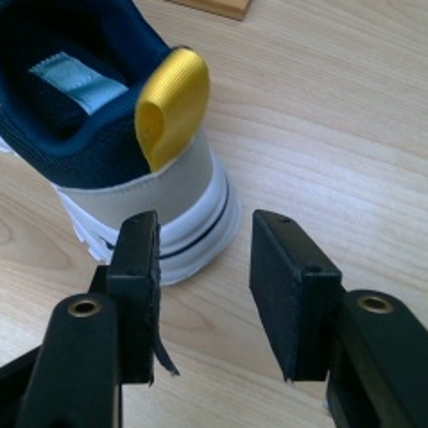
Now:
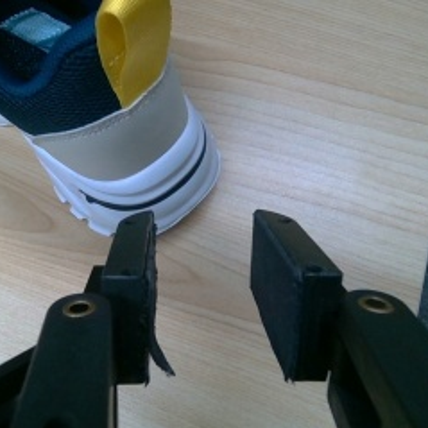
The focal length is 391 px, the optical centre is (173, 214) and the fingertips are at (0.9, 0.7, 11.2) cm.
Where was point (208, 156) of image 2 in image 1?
[229, 209]
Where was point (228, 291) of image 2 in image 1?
[241, 342]
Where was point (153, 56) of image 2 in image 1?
[186, 130]
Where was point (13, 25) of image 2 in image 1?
[44, 71]
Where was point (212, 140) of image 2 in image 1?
[233, 191]
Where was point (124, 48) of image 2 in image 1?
[160, 127]
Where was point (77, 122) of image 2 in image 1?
[106, 183]
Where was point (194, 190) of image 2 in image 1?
[214, 241]
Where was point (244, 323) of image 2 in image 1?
[256, 376]
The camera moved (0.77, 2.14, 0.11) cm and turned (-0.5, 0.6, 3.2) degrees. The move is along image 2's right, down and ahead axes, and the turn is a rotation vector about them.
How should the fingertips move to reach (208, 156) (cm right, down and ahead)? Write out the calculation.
In image 1: (229, 209)
Lens distortion: small
With the camera's turn undone = (229, 209) rotated by (0.5, -0.6, -3.2) degrees = (224, 203)
Shift in y = 203 - 156 = 47 px
Pixels from centre = 203 - 214 = -11 px
Depth = (focal length * move down - pixels from centre * move ahead) / shift = (391 * 2.14 - (-11) * 0.11) / 47 = (836.74 - (-1.21)) / 47 = 837.95 / 47 = 17.8 cm
Right of the camera = (x - centre x) * depth / focal length = (208 - 173) * 17.8 / 391 = 1.6 cm
Down from the camera = (y - centre y) * depth / focal length = (156 - 214) * 17.8 / 391 = -2.6 cm
From the fingertips = (right, down, depth) - fingertips = (1.6, -2.6, 17.8) - (0.9, 0.7, 11.2) = (0.7, -3.3, 6.6) cm
Between the fingers? no
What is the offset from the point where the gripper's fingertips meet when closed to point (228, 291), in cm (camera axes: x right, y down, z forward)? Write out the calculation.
In image 1: (241, 342)
Lens distortion: small
With the camera's turn undone = (241, 342) rotated by (0.5, -0.6, -3.2) degrees = (244, 334)
Shift in y = 334 - 291 = 43 px
Pixels from centre = 334 - 214 = 120 px
Depth = (focal length * move down - pixels from centre * move ahead) / shift = (391 * 2.14 - 120 * 0.11) / 43 = (836.74 - 13.2) / 43 = 823.54 / 43 = 19.2 cm
Right of the camera = (x - centre x) * depth / focal length = (228 - 173) * 19.2 / 391 = 2.7 cm
Down from the camera = (y - centre y) * depth / focal length = (291 - 214) * 19.2 / 391 = 3.8 cm
From the fingertips = (right, down, depth) - fingertips = (2.7, 3.8, 19.2) - (0.9, 0.7, 11.2) = (1.8, 3.1, 8.0) cm
Between the fingers? no
